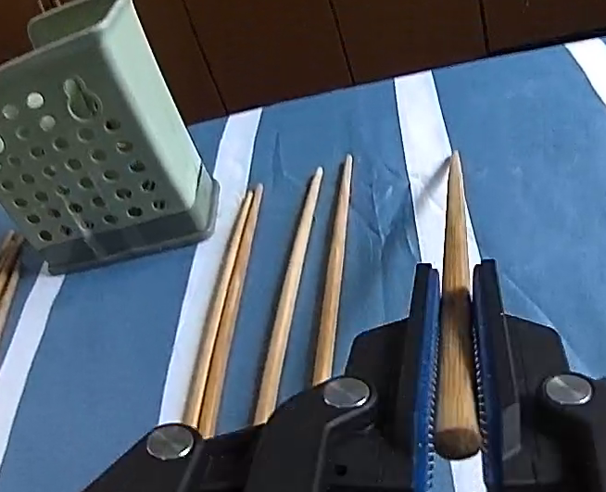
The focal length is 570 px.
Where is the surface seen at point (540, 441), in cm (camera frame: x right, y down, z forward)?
(3.2, 2.9, 7.4)

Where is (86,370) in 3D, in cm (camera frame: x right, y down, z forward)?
(-12.1, 7.0, 29.5)

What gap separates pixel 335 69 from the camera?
1.477 m

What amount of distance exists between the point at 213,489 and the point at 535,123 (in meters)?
0.302

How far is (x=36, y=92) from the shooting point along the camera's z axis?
0.265 meters

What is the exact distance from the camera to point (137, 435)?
0.836 ft

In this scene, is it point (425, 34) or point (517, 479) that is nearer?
point (517, 479)

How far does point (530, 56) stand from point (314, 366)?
27.0 centimetres

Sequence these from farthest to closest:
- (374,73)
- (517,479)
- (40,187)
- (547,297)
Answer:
(374,73), (40,187), (547,297), (517,479)

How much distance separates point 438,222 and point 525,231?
0.148 feet

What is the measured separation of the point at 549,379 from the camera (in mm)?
79

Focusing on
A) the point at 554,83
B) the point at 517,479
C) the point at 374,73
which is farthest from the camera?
the point at 374,73

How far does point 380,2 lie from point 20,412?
51.26 inches

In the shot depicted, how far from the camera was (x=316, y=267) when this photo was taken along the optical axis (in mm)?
293

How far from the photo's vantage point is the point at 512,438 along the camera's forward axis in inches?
2.94

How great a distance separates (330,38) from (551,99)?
1.175 m

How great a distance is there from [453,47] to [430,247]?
1288 millimetres

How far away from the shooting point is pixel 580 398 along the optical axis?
0.244ft

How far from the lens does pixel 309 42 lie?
1423 millimetres

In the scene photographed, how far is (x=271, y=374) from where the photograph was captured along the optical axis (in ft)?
0.821

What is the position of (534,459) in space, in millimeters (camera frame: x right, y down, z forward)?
(30, 31, 71)

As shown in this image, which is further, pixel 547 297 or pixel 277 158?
pixel 277 158

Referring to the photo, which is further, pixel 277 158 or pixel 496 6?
pixel 496 6
